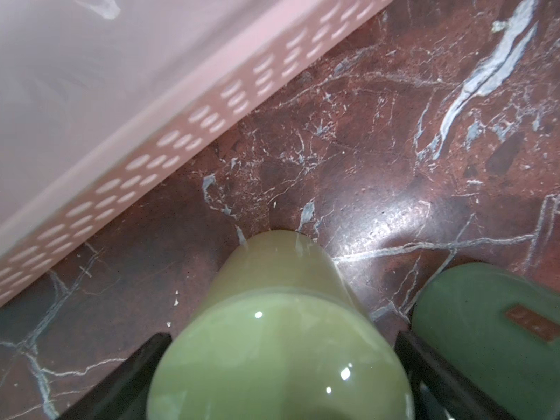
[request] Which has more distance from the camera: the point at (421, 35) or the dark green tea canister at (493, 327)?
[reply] The point at (421, 35) is the more distant one.
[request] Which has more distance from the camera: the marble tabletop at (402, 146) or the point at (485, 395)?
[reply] The marble tabletop at (402, 146) is the more distant one.
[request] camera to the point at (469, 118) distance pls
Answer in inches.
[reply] About 6 in.
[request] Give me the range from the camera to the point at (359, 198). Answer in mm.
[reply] Its depth is about 148 mm.
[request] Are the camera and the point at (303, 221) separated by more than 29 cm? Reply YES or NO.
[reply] NO.
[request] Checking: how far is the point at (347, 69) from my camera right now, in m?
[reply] It's 0.14 m away.
